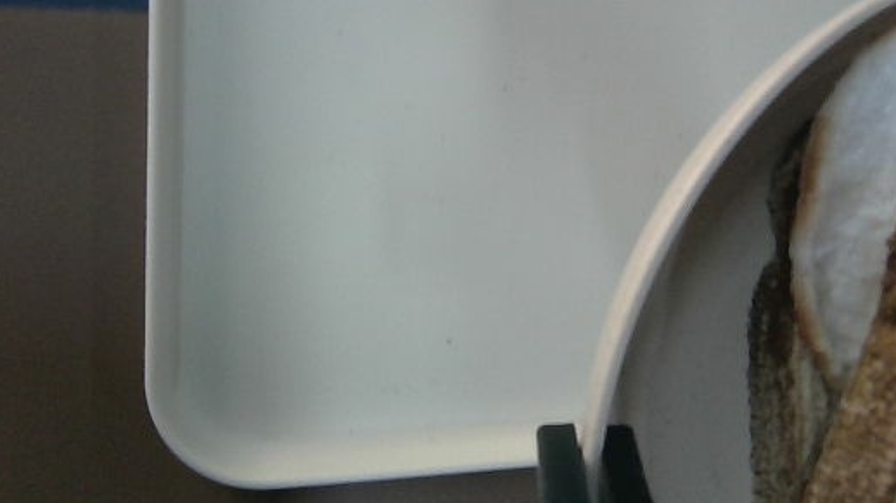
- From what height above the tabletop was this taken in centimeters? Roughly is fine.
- around 25 centimetres
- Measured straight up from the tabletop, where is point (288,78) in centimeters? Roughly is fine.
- around 0 centimetres
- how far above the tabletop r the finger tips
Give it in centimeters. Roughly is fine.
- around 11 centimetres
